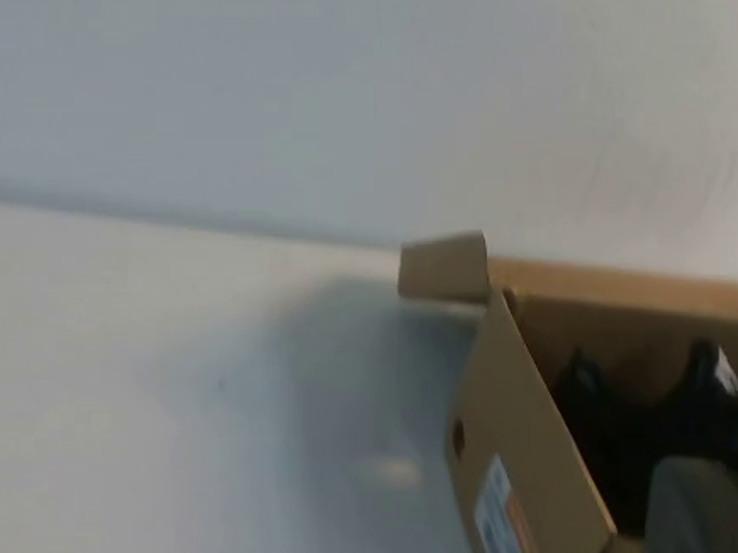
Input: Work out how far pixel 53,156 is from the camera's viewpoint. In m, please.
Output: 0.773 m
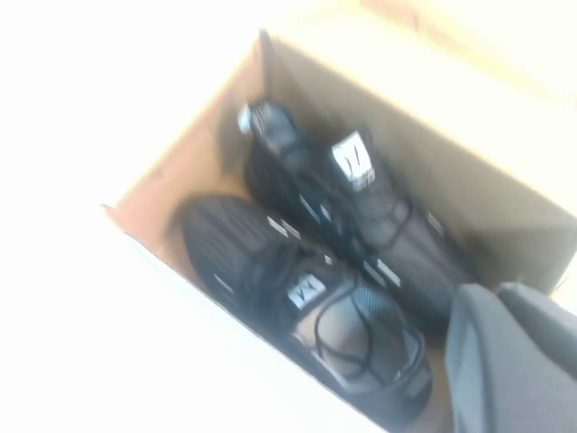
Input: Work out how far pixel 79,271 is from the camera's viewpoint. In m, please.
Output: 0.524 m
